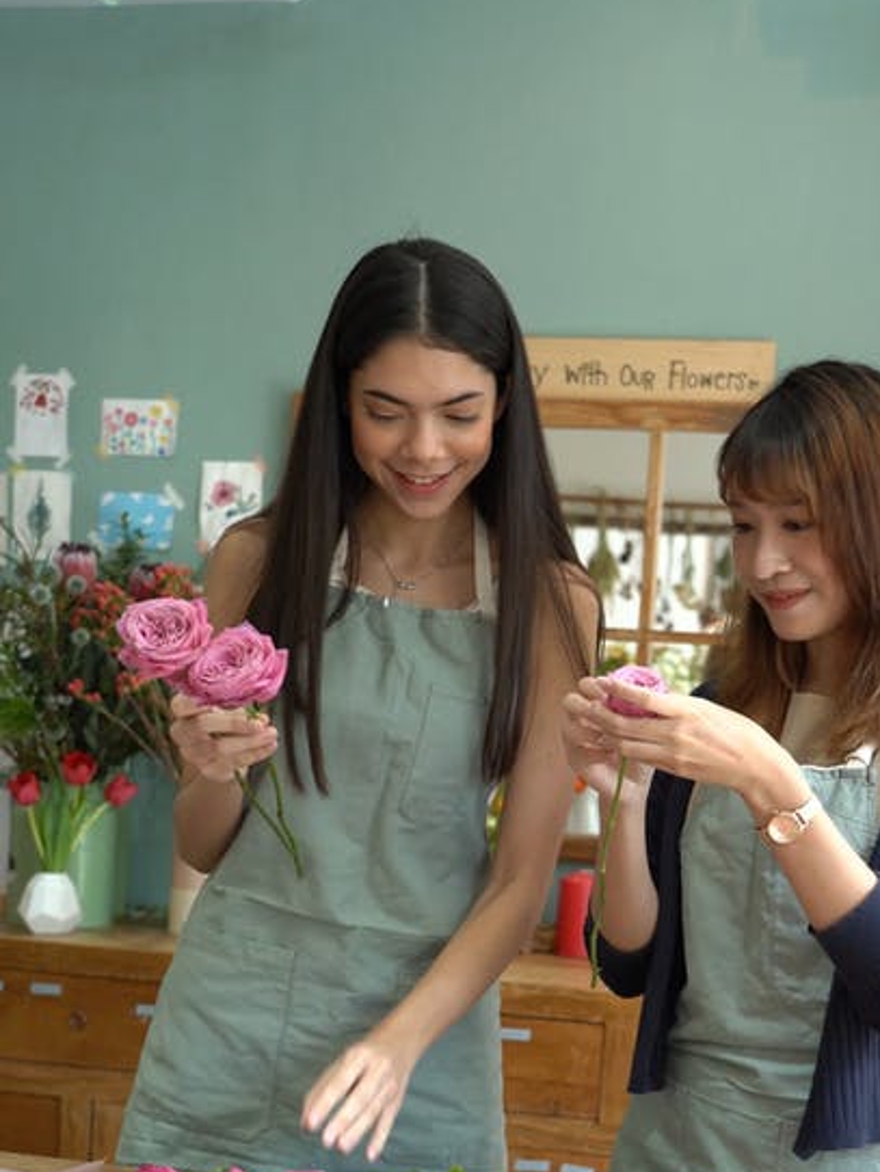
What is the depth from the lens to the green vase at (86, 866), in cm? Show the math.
Opposite edges: (105, 811), (104, 931)
Physical size across the view ~ 28.7 cm
Size in pixels = sqrt((105 - 104)**2 + (931 - 811)**2) = 120 px
Focal length ~ 1960 px
Depth = focal length * physical size / size in pixels = 1960 * 28.7 / 120 = 468.8 cm
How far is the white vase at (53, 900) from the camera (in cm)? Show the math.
Opposite edges: (49, 871), (49, 937)
Physical size across the view ~ 15.3 cm
Size in pixels = 937 - 871 = 66 px
Depth = focal length * physical size / size in pixels = 1960 * 15.3 / 66 = 454.4 cm
